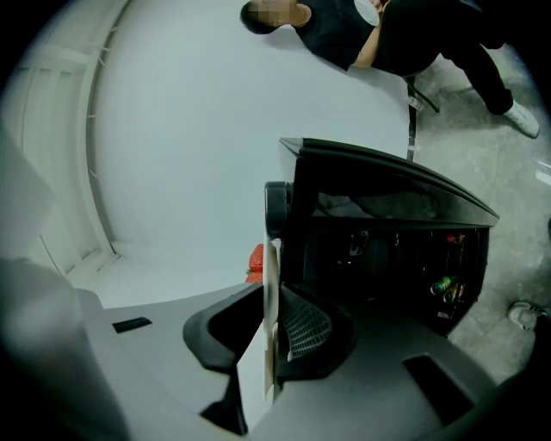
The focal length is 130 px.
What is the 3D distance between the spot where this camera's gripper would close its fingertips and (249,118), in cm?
78.3

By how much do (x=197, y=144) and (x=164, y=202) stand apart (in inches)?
18.49

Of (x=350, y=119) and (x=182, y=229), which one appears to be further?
(x=182, y=229)

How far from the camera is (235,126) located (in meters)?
0.605

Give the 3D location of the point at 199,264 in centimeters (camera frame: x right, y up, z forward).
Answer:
(-60.6, -36.3, 92.9)

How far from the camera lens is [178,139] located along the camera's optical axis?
600 millimetres

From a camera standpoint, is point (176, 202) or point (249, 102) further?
point (176, 202)

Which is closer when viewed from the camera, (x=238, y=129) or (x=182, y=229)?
(x=238, y=129)

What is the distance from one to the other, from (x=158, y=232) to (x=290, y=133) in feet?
3.875

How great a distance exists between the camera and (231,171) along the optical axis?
2.319ft

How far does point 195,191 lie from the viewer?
73.7 centimetres

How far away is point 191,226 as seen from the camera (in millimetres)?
828

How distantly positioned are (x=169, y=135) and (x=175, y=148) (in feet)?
0.318

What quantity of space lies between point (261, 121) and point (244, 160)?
232 millimetres

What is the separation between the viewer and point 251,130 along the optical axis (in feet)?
2.037

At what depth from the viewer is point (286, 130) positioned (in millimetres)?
628

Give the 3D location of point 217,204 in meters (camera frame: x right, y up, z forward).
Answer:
(-0.363, 0.096, 0.780)

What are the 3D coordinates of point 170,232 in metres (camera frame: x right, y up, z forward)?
(-0.794, -0.101, 0.838)

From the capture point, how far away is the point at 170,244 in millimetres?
870

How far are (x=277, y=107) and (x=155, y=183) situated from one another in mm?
916

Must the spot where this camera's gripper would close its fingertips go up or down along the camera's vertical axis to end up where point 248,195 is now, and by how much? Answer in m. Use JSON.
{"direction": "up", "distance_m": 0.202}

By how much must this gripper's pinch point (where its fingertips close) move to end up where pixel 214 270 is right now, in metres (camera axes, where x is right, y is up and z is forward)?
(-0.460, -0.339, 0.818)

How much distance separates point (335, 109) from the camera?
1.873ft

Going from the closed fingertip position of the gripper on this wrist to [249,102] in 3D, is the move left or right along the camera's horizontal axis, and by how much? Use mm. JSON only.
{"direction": "left", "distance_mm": 131}

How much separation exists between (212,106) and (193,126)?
0.156 metres
